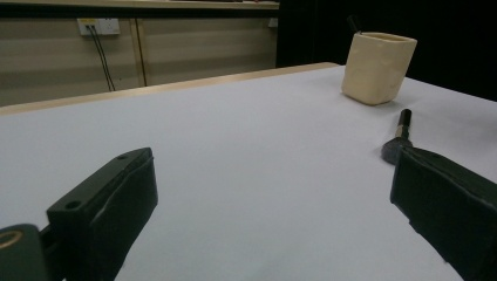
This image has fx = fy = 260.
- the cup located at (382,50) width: 9.9 cm
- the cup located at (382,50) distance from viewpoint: 39.5 cm
